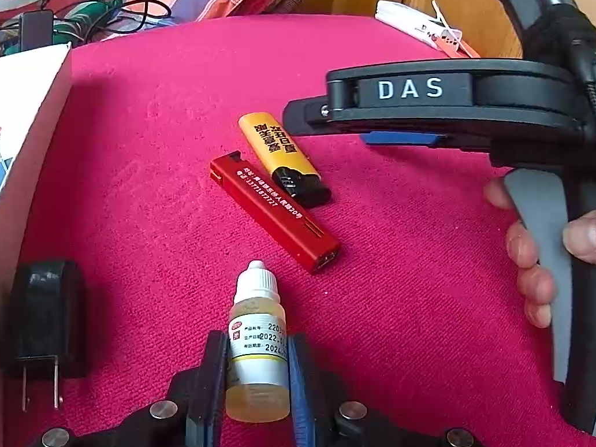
Question: Where would you grab the black charger plug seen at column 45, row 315, its left or right side, to pull it out toward the nearest side edge of the image?
Answer: left

Question: If motion from the black charger plug's position to the red lighter's position continued one more equal step, would it end up to the right or left of the red lighter?
Answer: right

Question: Reading the image from its top edge downward, does the red lighter come after the small dropper bottle seen at column 257, row 372?
Answer: no

Question: Does the red lighter fail to be farther from the lens than the small dropper bottle seen at column 257, row 372?
Answer: no

Question: In a camera coordinate system whose z axis points into the scene, would the small dropper bottle seen at column 257, row 372 sit at a higher z than the red lighter?
Answer: no

